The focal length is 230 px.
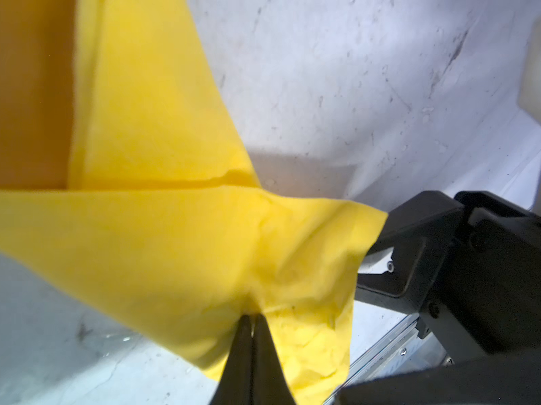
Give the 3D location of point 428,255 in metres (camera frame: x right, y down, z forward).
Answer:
(0.079, 0.025, 0.122)

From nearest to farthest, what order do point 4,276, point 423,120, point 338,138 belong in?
point 4,276
point 338,138
point 423,120

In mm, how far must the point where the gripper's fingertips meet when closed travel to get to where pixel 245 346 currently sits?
20

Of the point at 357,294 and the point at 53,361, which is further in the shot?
the point at 357,294

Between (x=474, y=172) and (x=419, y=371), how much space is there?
0.185 metres

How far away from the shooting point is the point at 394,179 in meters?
0.133

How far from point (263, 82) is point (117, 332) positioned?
0.094m

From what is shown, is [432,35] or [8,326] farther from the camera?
[432,35]

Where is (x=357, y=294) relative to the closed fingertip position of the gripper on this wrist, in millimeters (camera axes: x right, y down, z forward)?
(54, -4, 32)

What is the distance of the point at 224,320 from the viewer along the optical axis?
83mm

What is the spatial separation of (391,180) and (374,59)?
0.064 m

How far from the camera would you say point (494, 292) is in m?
0.106

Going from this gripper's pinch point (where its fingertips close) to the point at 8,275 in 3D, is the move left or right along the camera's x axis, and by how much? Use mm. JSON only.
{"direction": "left", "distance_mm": 60}

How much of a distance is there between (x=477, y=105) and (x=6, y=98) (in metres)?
0.214

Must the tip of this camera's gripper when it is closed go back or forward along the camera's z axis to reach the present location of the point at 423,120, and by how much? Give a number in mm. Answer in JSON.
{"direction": "forward", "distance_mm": 31}

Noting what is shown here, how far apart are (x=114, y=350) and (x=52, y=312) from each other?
2.7 cm

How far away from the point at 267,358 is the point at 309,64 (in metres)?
0.089

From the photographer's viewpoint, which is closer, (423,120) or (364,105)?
(364,105)

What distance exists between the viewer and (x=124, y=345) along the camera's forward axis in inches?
3.18

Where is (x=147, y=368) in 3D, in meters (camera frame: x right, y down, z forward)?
(-0.051, 0.064, 0.091)

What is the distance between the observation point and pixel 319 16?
0.071 m

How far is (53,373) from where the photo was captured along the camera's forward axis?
0.070m

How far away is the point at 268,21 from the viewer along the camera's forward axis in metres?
0.063

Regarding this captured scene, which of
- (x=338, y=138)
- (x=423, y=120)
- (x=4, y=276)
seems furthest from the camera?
(x=423, y=120)

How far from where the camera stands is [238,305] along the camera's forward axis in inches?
3.32

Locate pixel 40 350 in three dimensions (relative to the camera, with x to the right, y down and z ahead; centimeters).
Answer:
(-7.1, 4.3, 6.5)

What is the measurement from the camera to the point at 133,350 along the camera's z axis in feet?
0.274
